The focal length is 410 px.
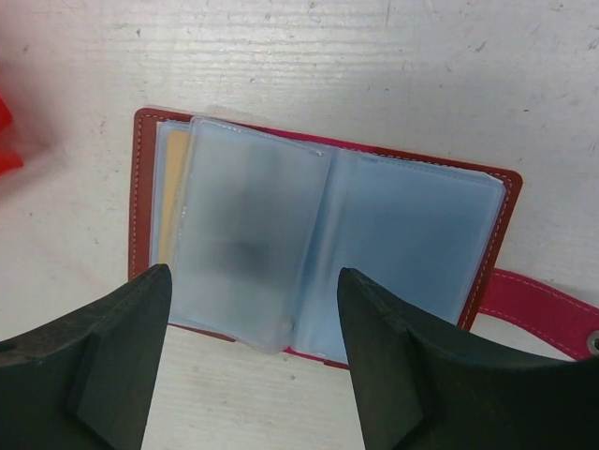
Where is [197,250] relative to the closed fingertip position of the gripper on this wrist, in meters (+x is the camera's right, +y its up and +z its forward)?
(-0.029, 0.006, 0.032)

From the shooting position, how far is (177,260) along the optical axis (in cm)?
18.4

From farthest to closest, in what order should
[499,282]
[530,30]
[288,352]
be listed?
[288,352] → [499,282] → [530,30]

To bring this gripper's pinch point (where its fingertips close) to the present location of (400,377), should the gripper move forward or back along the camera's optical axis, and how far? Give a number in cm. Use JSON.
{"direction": "back", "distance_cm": 6.1}

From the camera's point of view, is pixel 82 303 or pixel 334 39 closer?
pixel 334 39

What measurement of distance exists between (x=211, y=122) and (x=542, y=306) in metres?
0.15

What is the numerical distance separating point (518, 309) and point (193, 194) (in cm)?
14.5

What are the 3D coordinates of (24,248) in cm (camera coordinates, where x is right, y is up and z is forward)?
(-14.4, -1.3, 19.9)

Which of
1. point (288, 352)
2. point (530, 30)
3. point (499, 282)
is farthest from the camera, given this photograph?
point (288, 352)

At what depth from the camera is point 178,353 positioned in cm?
21.0

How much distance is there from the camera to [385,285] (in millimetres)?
177

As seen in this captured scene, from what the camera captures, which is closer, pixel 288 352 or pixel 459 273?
pixel 459 273

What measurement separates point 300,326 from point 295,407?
0.06 meters

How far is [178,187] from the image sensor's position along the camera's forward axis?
7.09 inches

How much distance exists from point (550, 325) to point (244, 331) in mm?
126

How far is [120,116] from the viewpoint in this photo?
0.568ft

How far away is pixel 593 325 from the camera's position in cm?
15.5

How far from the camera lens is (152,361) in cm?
11.9

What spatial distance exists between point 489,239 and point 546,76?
6.3cm

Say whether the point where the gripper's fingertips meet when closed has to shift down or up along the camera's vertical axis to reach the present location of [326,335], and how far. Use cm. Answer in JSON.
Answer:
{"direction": "down", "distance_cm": 3.2}

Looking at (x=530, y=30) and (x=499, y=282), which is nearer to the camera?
(x=530, y=30)

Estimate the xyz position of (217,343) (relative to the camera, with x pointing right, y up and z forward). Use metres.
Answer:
(-0.042, -0.061, 0.206)

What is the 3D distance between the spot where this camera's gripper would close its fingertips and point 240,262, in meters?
0.03

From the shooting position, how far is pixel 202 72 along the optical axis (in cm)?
16.4

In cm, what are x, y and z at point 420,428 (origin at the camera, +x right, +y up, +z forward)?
(2.2, -3.7, 7.7)

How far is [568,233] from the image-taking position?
6.79 inches

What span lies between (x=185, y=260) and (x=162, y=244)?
16mm
